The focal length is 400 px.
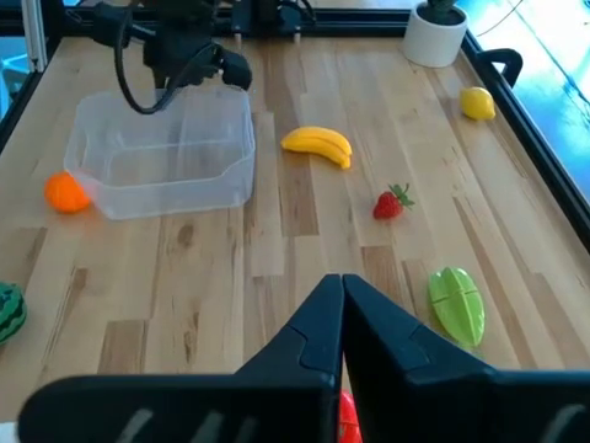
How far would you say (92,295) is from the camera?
15.95 inches

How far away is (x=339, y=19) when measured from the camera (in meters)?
0.749

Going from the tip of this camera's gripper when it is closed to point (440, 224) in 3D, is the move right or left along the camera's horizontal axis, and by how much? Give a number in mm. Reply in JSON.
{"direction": "right", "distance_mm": 165}

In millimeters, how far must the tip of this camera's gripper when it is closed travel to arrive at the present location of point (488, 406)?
73

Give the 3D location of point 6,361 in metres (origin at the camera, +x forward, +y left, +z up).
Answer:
(0.363, 0.261, -0.126)

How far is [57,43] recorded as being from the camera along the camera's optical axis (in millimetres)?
675

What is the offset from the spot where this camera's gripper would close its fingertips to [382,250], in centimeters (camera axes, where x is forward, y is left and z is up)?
(34.9, -8.8, -1.4)

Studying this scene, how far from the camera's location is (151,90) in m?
0.611

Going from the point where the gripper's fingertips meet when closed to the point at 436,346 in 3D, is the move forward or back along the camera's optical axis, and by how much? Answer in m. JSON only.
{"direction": "back", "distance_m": 0.043}

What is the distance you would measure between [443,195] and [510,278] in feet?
0.431

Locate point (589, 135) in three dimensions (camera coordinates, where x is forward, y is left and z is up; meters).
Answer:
(2.015, -1.524, 0.442)

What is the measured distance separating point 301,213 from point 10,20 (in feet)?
2.050

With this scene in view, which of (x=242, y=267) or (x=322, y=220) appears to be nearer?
(x=242, y=267)

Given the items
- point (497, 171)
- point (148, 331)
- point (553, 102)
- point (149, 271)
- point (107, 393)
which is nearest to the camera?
point (107, 393)

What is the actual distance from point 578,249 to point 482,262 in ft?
0.418

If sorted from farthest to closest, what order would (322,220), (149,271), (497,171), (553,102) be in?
1. (553,102)
2. (497,171)
3. (322,220)
4. (149,271)

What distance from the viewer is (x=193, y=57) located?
44.4cm

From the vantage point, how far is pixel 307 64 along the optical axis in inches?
26.63

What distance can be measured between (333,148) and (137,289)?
0.291m

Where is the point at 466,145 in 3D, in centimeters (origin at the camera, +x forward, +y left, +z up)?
(57.3, -24.9, 11.0)

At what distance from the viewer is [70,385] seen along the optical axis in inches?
1.42

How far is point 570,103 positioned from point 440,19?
2009 mm

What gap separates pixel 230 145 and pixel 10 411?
36.6cm

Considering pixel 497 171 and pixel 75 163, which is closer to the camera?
pixel 75 163

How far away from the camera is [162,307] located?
1.322 feet

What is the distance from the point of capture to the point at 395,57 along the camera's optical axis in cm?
70.7

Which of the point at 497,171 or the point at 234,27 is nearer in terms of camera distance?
the point at 497,171
